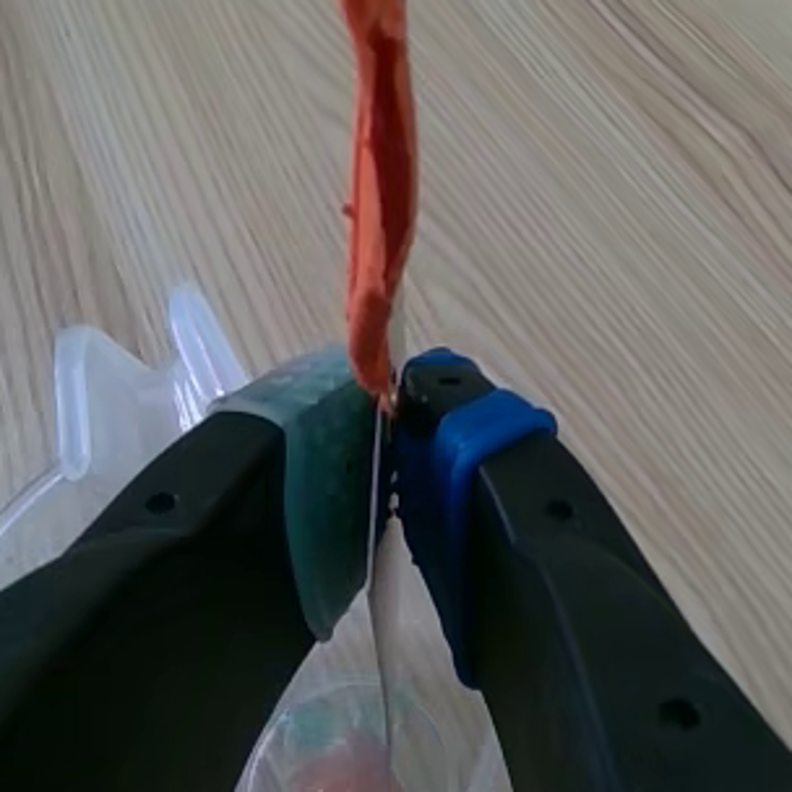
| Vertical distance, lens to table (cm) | 22.8 |
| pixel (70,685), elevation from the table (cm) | 16.3 |
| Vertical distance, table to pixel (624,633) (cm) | 15.6 |
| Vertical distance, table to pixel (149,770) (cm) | 14.9 |
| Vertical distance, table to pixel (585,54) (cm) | 0.0 |
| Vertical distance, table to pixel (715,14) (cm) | 0.0 |
